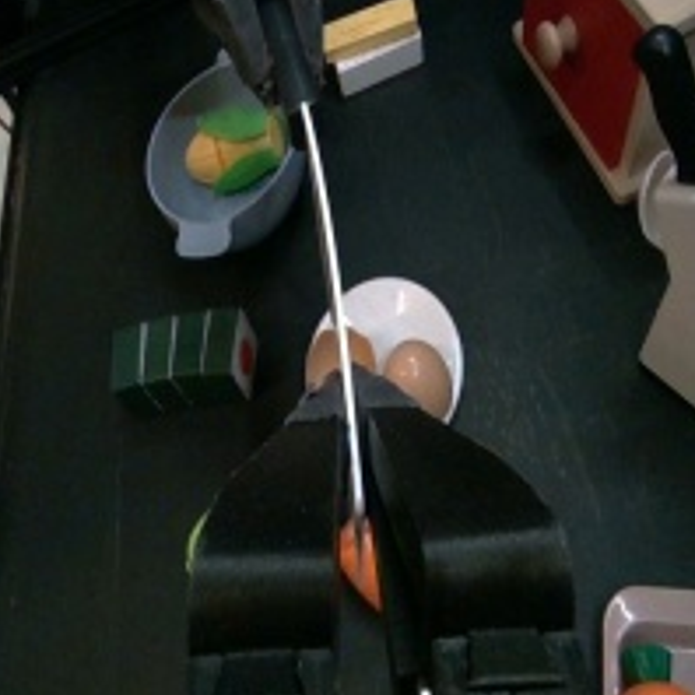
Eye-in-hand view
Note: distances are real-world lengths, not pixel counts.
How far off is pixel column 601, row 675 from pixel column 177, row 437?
27.5cm
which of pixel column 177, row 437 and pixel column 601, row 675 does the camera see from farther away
pixel column 177, row 437
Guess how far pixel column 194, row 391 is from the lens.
37.1cm
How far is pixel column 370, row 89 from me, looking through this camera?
48.0cm
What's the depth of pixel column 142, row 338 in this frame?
37.3cm
